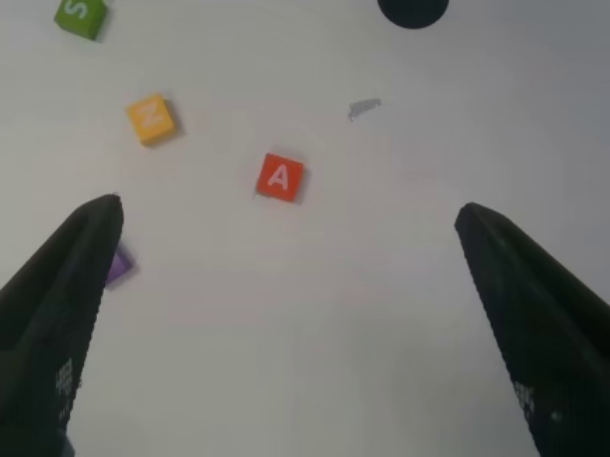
From where this photo was taken, how far away is point (83, 428)? Round it.
It's roughly 33 centimeters from the lens.
Please compute the straight-line distance between point (265, 324) and the block at (279, 178). Round it.
It's about 11 centimeters.
distance point (390, 220) and point (83, 428)
Round it.
roughly 29 centimeters
Given 50 centimeters, is the block at (279, 178) nearer the camera than that?
Yes
Point (265, 324) is how far from the camera? Round it.
The camera is 35 centimeters from point (265, 324).
